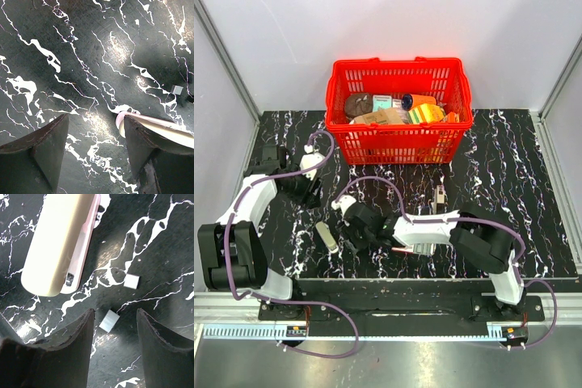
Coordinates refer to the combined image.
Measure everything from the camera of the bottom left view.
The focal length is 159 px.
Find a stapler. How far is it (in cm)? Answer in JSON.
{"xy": [60, 242], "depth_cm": 11.4}
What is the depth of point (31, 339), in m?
0.184
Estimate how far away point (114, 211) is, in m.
0.151
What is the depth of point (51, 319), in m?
0.177
